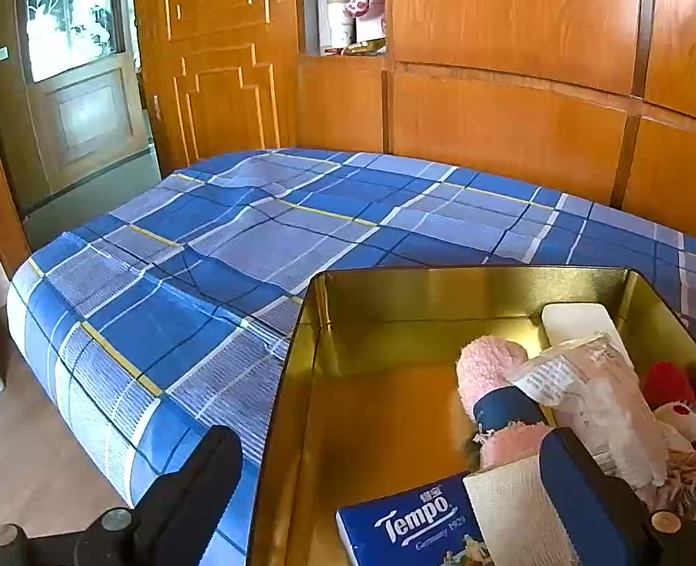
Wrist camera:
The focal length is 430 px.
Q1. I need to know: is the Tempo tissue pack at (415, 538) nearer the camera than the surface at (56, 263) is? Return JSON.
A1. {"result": true}

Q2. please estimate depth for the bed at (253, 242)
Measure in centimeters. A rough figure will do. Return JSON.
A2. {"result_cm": 49}

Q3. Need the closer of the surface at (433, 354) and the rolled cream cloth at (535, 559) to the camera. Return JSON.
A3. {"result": "rolled cream cloth at (535, 559)"}

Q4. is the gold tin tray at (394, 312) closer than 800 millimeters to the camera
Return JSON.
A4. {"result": true}

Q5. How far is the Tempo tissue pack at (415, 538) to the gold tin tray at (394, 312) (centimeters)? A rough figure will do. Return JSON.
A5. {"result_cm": 20}

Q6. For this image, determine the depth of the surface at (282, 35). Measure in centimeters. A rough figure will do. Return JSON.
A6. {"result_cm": 117}

